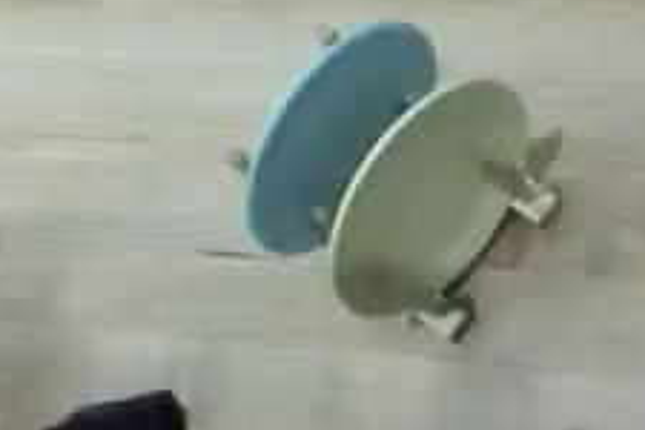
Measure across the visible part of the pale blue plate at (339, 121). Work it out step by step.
Physical size ≈ 10.5 cm
Opposite edges: (256, 235), (404, 24)
Size in the image = √((404 - 256)² + (235 - 24)²) = 258 px
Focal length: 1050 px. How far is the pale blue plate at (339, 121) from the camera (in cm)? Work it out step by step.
Distance from the camera = focal length × physical size / size in the image = 1050 × 10.5 / 258 = 42.7 cm
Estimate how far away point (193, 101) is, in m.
0.554
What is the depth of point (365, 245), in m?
0.422
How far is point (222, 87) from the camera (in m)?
0.551
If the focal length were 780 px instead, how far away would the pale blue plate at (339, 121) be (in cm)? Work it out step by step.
Distance from the camera = focal length × physical size / size in the image = 780 × 10.5 / 258 = 31.7 cm
